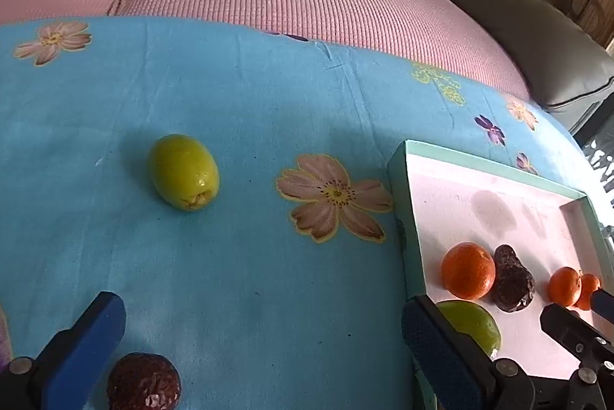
Would a line sliding down from the top of the photo reach the dark wrinkled date before the small green fruit seen at 184,170?
Options: yes | no
=> no
When painting this scene from back to front, would the dark wrinkled date be painted before the small green fruit seen at 184,170?
Options: no | yes
=> no
For the dark wrinkled date to be kept by the crop, which half of the frame should be trimmed off, left or right?
Options: right | left
=> right
